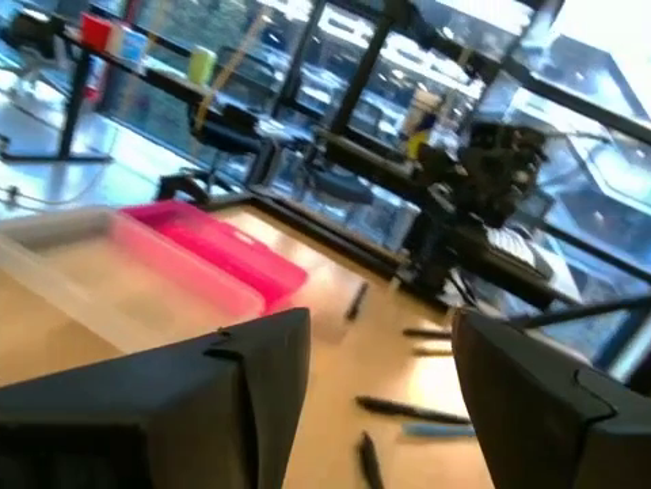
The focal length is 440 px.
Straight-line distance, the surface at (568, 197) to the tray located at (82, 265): 309 centimeters.
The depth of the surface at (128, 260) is 46 centimeters.
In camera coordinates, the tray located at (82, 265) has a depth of 42 centimeters.
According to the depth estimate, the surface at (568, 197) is 288 centimeters from the camera.
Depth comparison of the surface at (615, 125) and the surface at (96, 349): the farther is the surface at (615, 125).
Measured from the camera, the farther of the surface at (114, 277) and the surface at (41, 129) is the surface at (41, 129).
